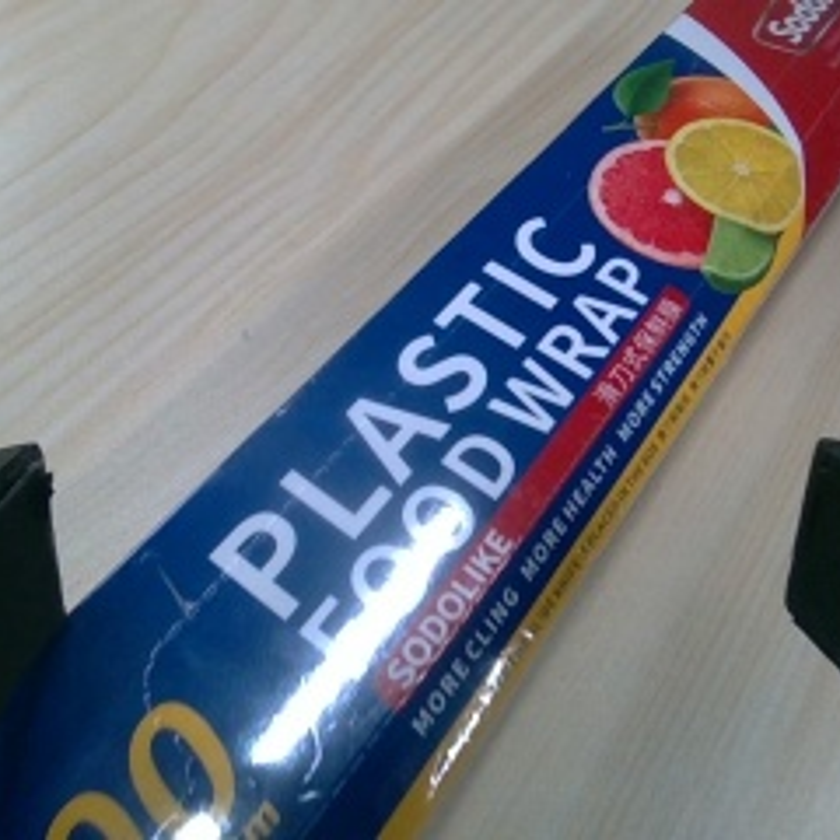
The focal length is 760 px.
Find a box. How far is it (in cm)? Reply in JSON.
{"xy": [260, 694], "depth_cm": 9.4}
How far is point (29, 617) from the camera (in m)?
0.08
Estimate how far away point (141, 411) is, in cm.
16.5
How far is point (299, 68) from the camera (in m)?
0.22
